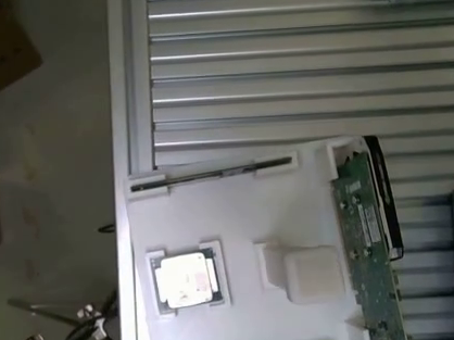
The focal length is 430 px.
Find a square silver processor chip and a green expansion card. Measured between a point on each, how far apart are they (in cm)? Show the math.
Square silver processor chip: at (185, 277), depth: about 35.9 cm
Green expansion card: at (373, 278), depth: about 31.6 cm
Difference in the image plane: about 13.9 cm
Depth difference = 35.9 - 31.6 = 4.3 cm
Straight-line distance = sqrt(difference in the image plane^2 + depth difference^2) = sqrt(13.9^2 + 4.3^2) = 14.5 cm
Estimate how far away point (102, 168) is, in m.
1.236
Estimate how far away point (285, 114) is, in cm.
38.4
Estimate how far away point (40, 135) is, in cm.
126.7
